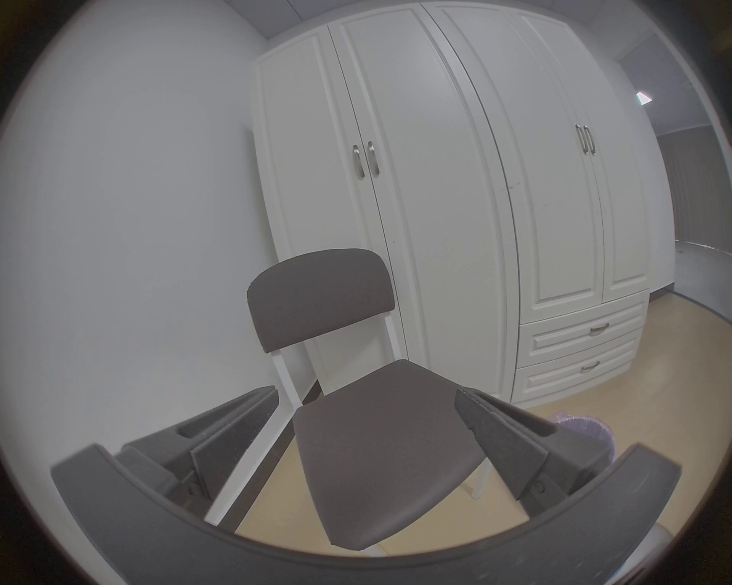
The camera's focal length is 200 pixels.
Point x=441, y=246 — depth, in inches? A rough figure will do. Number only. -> 22
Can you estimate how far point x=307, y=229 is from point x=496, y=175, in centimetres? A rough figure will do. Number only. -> 62
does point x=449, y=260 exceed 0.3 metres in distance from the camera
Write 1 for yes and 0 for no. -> 1
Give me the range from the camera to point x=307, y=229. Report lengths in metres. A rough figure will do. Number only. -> 0.63
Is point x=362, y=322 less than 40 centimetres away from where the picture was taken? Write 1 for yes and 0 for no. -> 0
